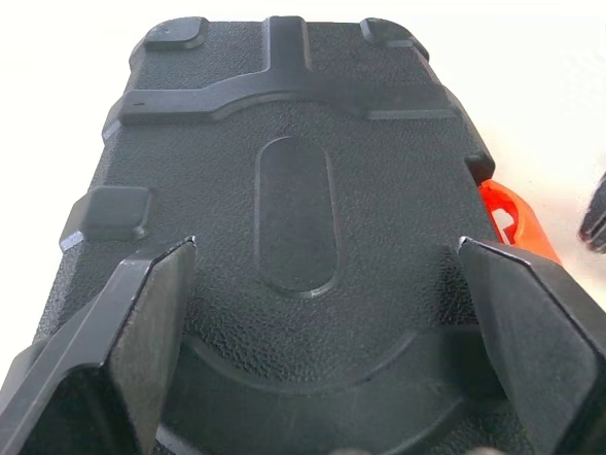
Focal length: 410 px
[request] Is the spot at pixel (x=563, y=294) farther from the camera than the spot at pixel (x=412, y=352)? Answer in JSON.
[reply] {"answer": false}
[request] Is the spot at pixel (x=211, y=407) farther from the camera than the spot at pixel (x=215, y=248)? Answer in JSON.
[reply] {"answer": false}
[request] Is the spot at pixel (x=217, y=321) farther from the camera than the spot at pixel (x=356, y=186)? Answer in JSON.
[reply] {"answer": false}
